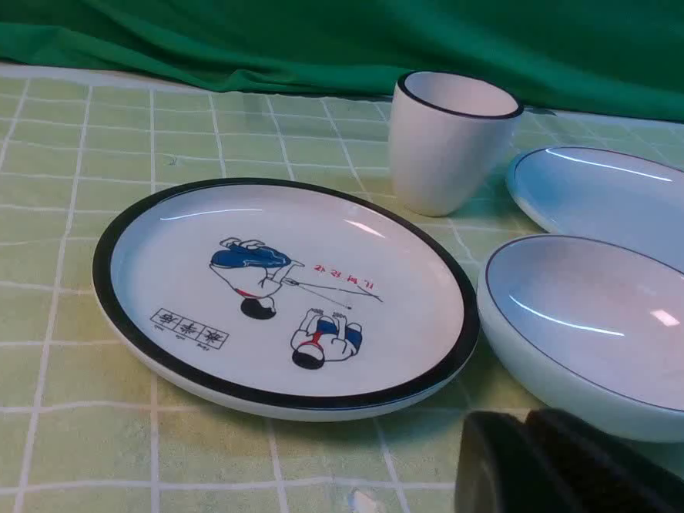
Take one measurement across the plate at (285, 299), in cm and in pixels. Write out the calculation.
True span ≈ 18.2 cm
Opposite edges: (94, 257), (475, 342)
Apparent span = √((475 - 94)² + (342 - 257)²) = 390 px
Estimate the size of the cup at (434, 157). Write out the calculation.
True span ≈ 9.2 cm
Opposite edges: (413, 210), (467, 77)
Apparent span = √((467 - 413)² + (210 - 77)²) = 144 px
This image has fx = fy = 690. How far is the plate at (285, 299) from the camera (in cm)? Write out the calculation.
Depth = focal length × true span / apparent span = 690 × 18.2 / 390 = 32.2 cm
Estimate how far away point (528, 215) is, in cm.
46.7
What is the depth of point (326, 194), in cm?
41.2
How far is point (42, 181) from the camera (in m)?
0.427
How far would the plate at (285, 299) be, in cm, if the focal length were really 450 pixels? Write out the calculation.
Depth = focal length × true span / apparent span = 450 × 18.2 / 390 = 21.0 cm
